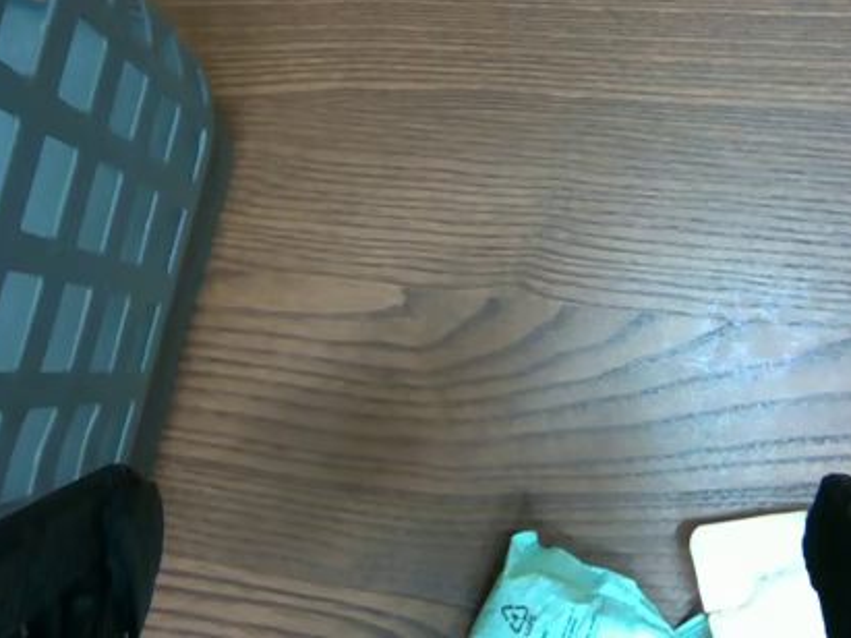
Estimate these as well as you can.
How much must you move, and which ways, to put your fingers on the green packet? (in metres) right: 0.030, down: 0.135 and forward: 0.089
